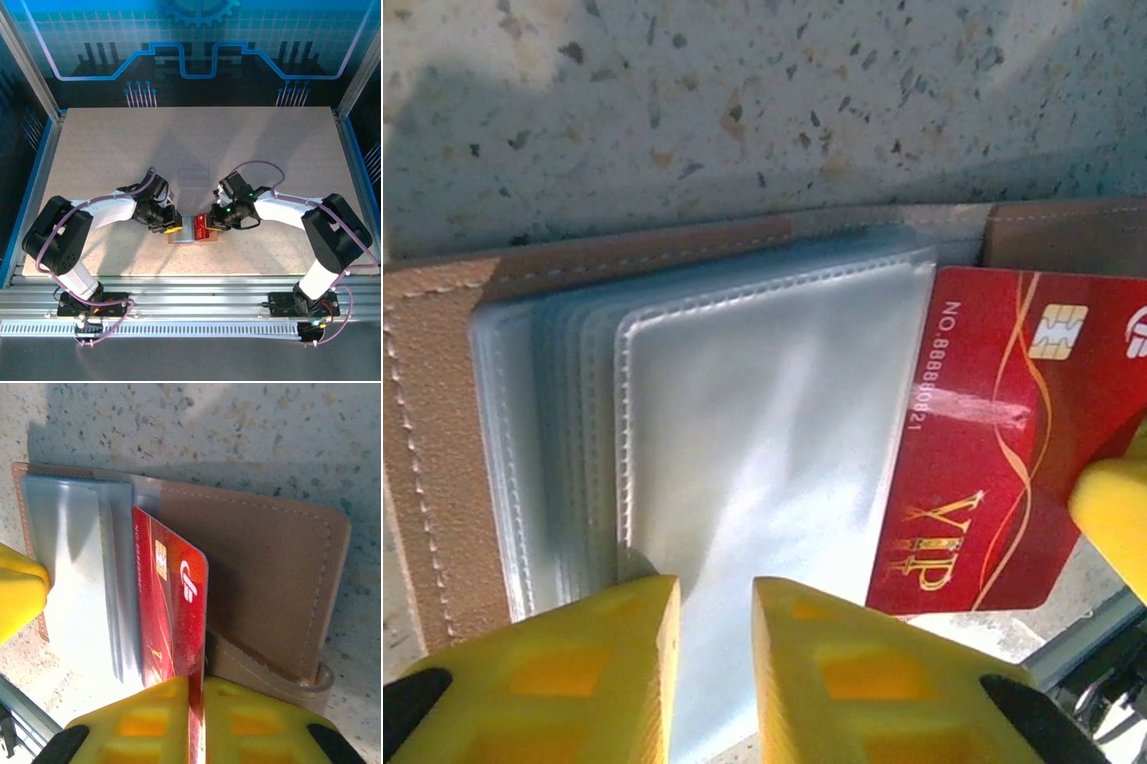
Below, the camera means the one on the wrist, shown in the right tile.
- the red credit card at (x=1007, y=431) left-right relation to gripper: Right.
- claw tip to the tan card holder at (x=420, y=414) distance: 0.051 m.
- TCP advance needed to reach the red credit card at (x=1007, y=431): 0.037 m.
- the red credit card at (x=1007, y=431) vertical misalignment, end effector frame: Up by 0.009 m.
